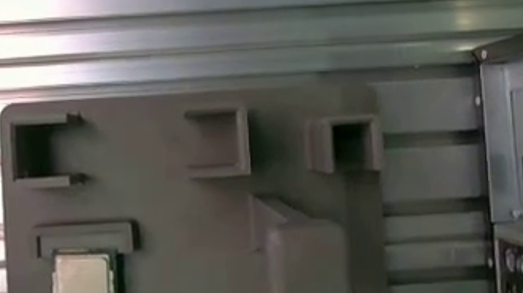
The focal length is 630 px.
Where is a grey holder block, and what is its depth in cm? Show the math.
Position in the image: (343, 143)
Opposite edges: (306, 145), (382, 142)
Size in the image = sqrt((382 - 306)^2 + (145 - 142)^2) = 76 px
Real size ≈ 4.3 cm
Distance = focal length * real size / size in the image = 630 * 4.3 / 76 = 35.6 cm
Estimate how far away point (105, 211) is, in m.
0.36
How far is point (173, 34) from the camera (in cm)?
37.4
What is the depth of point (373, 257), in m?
0.36
